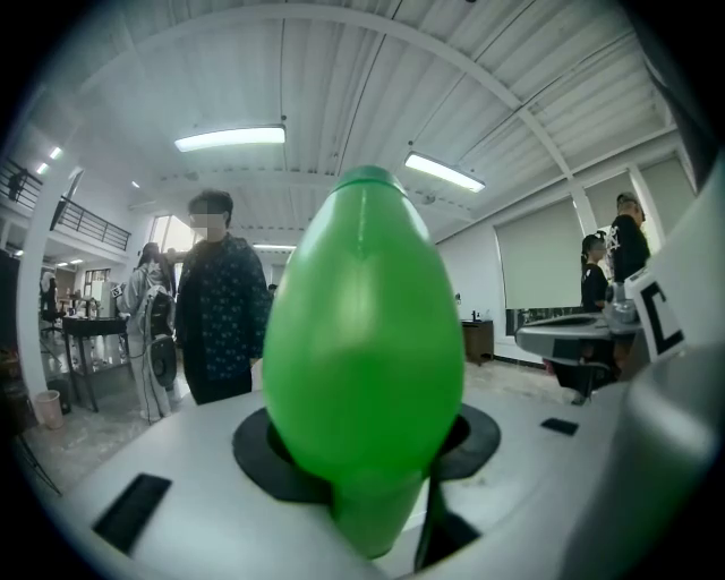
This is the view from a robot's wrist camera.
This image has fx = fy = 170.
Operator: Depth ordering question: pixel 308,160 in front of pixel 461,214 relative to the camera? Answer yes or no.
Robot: yes
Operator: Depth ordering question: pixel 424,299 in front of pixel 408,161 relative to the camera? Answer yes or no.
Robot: yes
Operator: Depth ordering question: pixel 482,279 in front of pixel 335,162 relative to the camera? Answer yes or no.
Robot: no
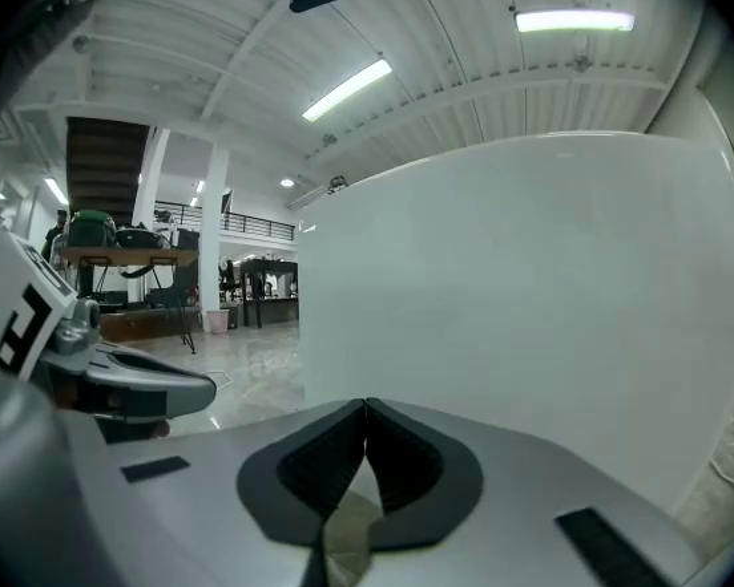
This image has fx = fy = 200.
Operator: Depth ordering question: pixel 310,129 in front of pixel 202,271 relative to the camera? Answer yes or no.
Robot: no
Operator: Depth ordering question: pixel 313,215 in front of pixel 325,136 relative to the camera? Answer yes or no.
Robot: yes
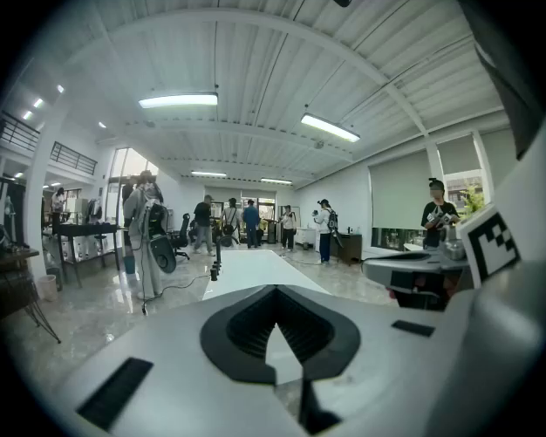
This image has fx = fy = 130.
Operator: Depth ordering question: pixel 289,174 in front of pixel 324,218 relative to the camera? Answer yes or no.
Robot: no
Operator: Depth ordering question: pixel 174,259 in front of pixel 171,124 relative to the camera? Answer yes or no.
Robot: yes
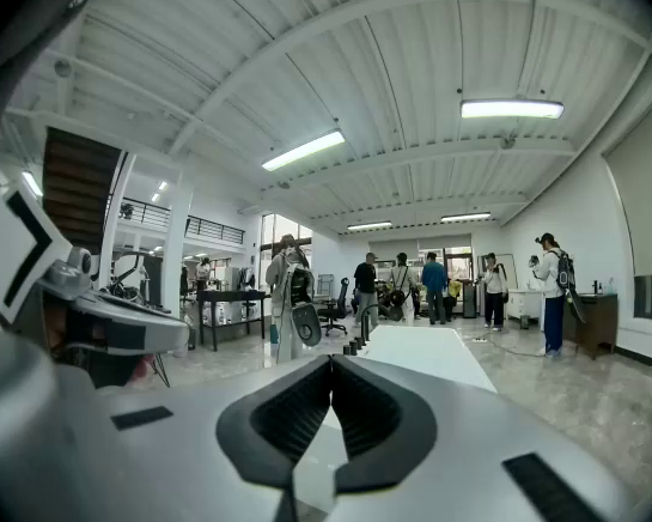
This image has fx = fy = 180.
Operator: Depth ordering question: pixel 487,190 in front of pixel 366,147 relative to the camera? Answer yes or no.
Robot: no
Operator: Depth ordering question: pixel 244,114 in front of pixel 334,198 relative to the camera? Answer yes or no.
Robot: yes
